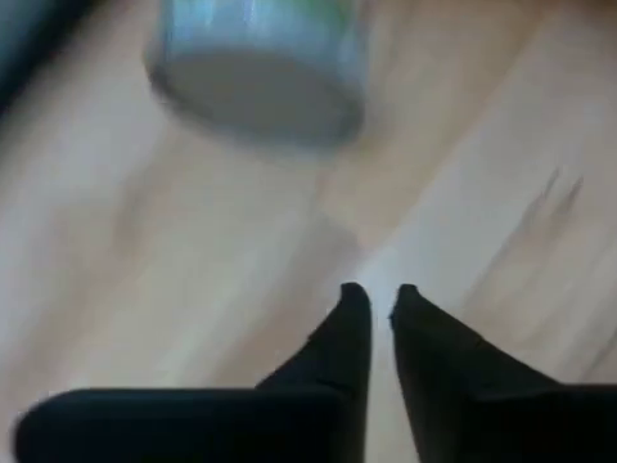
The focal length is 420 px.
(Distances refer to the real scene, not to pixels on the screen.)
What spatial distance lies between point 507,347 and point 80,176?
0.767ft

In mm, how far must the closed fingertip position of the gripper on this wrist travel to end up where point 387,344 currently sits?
77

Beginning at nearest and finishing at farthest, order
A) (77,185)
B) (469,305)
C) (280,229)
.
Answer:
1. (469,305)
2. (280,229)
3. (77,185)

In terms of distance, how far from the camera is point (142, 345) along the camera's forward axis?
8.16 inches

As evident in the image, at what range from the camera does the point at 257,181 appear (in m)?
0.210

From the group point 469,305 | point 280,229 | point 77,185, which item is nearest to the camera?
point 469,305

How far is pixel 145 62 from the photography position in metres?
0.245

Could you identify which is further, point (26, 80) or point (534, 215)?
point (26, 80)

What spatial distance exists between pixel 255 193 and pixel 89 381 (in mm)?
123

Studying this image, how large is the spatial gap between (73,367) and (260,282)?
105 mm

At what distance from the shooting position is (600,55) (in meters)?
0.178

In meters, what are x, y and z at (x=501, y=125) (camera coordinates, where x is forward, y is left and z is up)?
(0.184, -0.089, 0.049)

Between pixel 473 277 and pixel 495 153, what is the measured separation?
0.057 meters

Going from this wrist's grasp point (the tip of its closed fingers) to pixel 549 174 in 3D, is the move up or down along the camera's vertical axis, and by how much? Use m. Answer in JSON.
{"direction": "up", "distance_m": 0.045}

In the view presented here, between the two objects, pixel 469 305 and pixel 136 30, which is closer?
pixel 469 305

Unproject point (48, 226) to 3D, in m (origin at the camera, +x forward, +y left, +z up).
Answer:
(0.237, 0.142, 0.002)

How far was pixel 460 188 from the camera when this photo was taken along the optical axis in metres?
0.183

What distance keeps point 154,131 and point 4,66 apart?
0.105 metres

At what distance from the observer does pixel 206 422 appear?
1.41 inches

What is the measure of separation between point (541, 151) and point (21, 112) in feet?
0.949

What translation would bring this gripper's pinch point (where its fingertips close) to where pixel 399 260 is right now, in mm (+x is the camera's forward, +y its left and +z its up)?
(76, -22, 7)

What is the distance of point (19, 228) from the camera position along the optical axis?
9.53 inches

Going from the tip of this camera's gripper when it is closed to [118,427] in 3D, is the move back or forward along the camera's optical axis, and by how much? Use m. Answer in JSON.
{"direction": "back", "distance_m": 0.072}

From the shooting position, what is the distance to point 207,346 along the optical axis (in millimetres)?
199

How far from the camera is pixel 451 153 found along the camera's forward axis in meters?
0.188

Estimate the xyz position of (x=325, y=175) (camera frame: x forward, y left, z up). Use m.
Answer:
(0.201, -0.009, 0.027)

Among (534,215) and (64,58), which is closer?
(534,215)
